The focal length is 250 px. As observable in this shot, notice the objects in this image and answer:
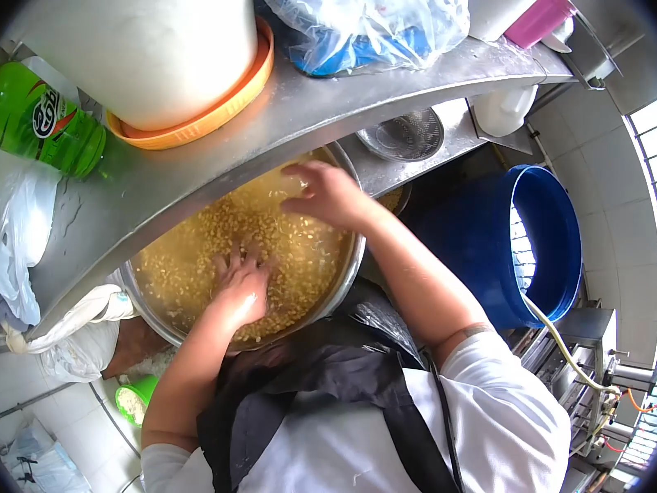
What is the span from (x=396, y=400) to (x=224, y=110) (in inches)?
10.10

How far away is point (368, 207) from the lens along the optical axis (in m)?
0.33

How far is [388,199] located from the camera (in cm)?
117.4

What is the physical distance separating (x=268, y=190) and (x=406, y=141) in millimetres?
428

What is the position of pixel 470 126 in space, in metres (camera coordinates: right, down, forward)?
(0.482, -0.409, 0.692)

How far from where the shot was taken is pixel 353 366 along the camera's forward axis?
0.23m

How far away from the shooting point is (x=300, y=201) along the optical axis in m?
0.34

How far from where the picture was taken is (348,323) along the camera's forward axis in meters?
0.45

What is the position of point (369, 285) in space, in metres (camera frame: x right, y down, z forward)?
(0.104, 0.100, 0.632)

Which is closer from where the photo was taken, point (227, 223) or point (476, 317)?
point (476, 317)

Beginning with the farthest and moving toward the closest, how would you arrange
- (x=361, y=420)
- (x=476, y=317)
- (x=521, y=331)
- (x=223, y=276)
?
(x=521, y=331) > (x=223, y=276) > (x=476, y=317) > (x=361, y=420)

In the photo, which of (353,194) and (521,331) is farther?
(521,331)

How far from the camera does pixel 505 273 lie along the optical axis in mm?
527

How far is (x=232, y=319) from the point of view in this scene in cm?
36.1

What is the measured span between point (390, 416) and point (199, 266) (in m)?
0.41

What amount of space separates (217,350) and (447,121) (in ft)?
2.87

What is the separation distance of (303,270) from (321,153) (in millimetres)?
229

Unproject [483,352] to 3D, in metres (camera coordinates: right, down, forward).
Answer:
(0.175, 0.119, 0.228)

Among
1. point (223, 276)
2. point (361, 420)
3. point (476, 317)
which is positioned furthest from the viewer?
point (223, 276)

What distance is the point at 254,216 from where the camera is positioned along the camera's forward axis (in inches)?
17.65

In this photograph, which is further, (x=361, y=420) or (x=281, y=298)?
(x=281, y=298)

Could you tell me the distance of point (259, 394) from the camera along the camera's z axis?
0.18 m

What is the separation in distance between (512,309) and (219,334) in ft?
2.31
